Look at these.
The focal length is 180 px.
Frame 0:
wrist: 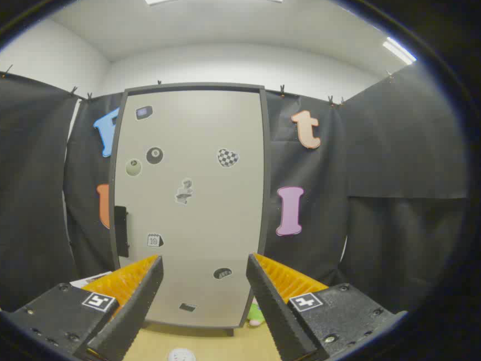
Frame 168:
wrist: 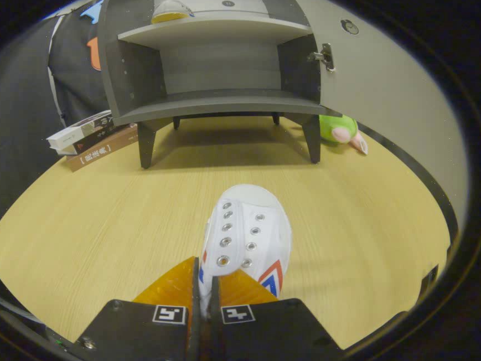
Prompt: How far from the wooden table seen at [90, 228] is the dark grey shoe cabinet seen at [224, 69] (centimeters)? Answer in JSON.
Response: {"result_cm": 55.1}

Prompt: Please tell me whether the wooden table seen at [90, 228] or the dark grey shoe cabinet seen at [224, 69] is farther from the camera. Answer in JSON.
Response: {"result": "dark grey shoe cabinet"}

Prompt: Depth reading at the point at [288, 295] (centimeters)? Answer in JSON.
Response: {"result_cm": 13.4}

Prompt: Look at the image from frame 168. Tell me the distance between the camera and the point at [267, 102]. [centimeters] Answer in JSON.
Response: {"result_cm": 25.4}

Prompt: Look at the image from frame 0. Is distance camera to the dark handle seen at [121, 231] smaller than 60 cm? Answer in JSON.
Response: {"result": true}

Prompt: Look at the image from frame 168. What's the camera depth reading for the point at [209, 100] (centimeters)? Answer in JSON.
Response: {"result_cm": 28.5}

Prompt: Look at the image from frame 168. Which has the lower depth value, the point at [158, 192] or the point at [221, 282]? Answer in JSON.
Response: {"result": "point at [221, 282]"}

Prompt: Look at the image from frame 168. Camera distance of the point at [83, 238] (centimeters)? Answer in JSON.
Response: {"result_cm": 17.7}

